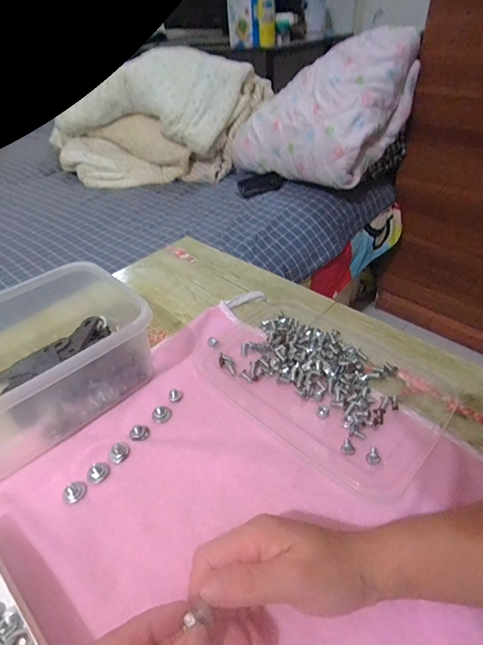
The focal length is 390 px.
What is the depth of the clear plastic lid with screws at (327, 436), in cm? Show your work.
Edges: (197, 353), (410, 486)
True size: about 26.2 cm
Size in pixels = sqrt((410 - 197)^2 + (486 - 353)^2) = 251 px
Distance from the camera = focal length * true size / size in pixels = 390 * 26.2 / 251 = 40.7 cm
